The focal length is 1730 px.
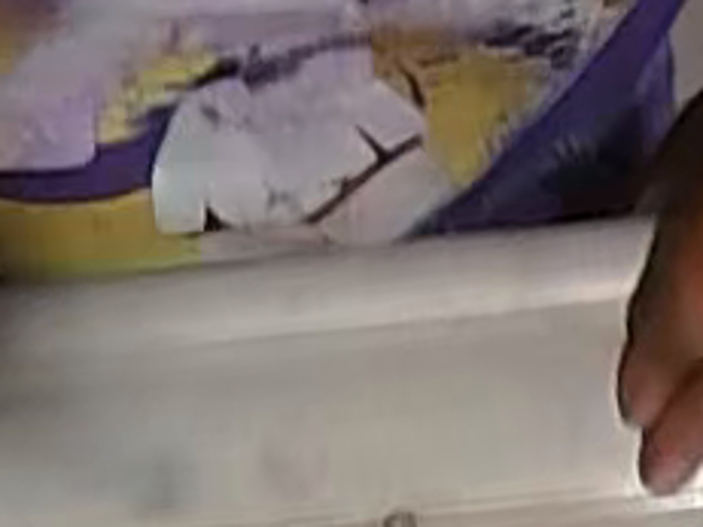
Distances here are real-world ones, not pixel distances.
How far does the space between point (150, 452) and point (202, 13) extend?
124 millimetres

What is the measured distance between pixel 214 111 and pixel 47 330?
0.241ft

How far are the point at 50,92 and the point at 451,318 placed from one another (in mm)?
116

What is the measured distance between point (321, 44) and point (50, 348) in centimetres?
10.6

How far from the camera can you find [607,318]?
17.41 inches

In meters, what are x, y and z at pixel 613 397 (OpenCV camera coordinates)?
(0.067, 0.034, 0.447)

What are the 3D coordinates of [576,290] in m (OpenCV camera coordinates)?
(0.057, 0.007, 0.439)

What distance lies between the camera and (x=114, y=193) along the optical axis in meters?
0.437

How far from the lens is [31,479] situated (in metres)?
0.447

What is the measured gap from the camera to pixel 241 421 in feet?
1.469

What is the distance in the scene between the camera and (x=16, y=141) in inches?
16.32

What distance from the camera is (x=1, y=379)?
0.441m

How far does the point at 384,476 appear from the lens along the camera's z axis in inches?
17.72

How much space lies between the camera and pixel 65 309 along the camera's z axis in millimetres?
442

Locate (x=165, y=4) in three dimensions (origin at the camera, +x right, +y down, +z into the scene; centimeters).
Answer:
(-4.0, -5.6, 37.6)

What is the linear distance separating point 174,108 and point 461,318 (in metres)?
0.090

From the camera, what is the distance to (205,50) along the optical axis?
401 mm

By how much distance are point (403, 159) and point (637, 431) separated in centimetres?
9.2
